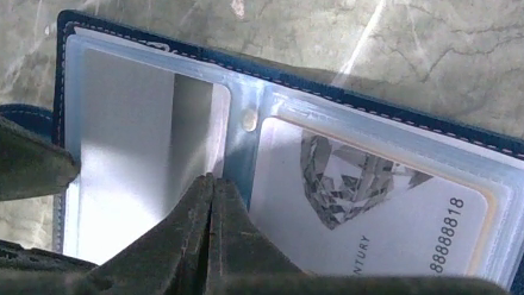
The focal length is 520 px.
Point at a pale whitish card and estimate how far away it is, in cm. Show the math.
Pixel: (409, 233)
Edge pixels: (254, 182), (474, 254)
Apparent size = √((474 - 254)² + (254 - 182)²) = 231 px
True size ≈ 5.7 cm
Distance from the camera = focal length · true size / apparent size = 520 · 5.7 / 231 = 12.8 cm
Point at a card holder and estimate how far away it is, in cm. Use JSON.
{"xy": [387, 190], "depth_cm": 12.3}
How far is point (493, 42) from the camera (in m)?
0.109
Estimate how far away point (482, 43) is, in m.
0.110
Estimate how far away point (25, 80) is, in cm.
19.4
